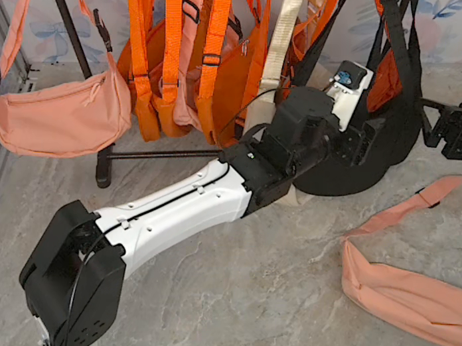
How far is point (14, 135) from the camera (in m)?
0.904
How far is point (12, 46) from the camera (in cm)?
80.4
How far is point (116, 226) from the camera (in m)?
0.485
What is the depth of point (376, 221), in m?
0.958
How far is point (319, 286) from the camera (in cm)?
89.2
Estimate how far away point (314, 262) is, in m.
0.919
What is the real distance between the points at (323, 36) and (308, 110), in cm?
26.2
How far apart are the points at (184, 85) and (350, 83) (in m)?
0.344
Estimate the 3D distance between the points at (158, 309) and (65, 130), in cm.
37.3
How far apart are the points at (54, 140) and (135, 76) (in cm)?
21.8
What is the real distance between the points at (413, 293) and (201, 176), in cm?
49.4
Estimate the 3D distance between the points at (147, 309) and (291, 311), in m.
0.250
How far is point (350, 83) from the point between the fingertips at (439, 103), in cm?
18.2
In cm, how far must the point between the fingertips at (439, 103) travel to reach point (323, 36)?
20.8
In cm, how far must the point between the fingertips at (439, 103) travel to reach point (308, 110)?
27.0
